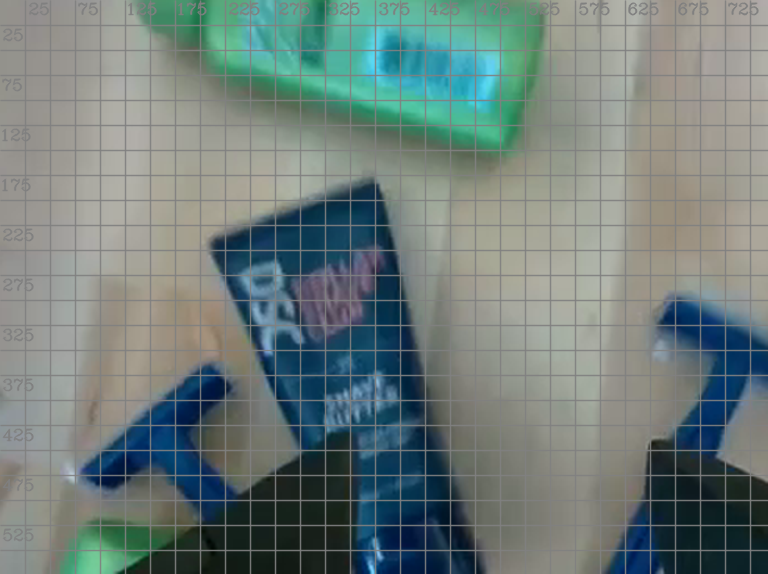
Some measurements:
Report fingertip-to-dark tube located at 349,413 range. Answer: Approximately 2.7 inches.
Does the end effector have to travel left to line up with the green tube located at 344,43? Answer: Yes.
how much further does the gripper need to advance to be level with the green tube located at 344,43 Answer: Approximately 3.3 inches.
